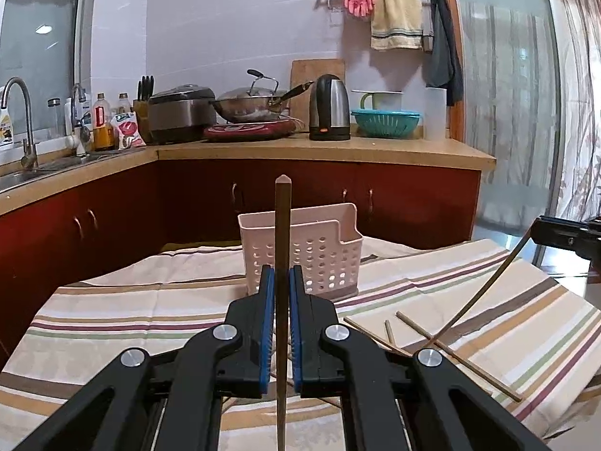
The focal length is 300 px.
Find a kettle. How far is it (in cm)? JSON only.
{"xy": [328, 103], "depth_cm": 94.7}
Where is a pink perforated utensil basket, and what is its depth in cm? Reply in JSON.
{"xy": [325, 241], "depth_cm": 42.1}
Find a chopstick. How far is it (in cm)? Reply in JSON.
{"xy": [403, 317], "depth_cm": 39.9}
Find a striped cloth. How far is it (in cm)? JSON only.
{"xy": [523, 308], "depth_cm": 36.0}
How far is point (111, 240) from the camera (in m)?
0.828
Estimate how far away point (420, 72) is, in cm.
116.7
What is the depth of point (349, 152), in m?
0.816
